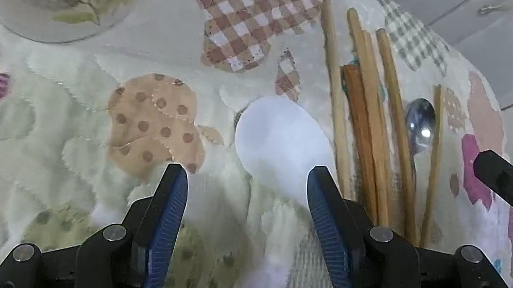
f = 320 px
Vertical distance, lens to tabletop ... 136 millimetres
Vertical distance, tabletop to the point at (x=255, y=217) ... 0 millimetres
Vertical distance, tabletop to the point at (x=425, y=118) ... 15 millimetres
